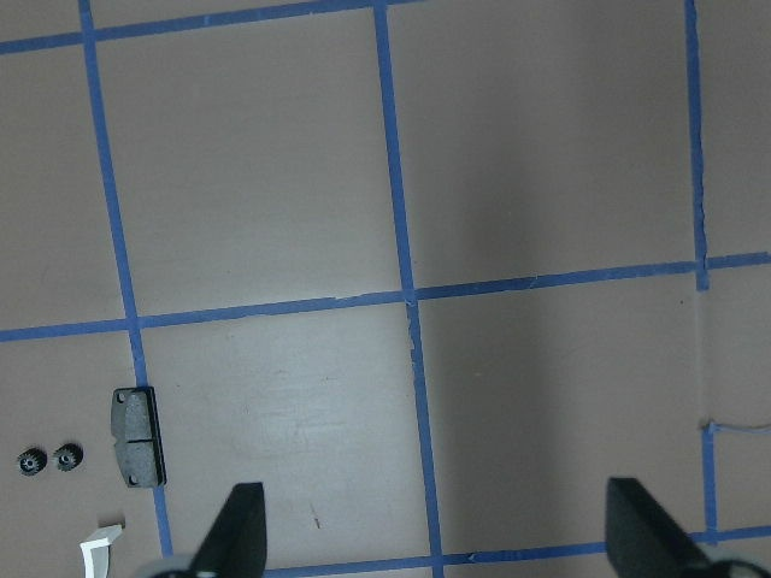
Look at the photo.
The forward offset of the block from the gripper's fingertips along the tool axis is 31.0 centimetres.
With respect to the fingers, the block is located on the left.
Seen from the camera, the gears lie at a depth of 48.7 centimetres.
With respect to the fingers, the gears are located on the left.
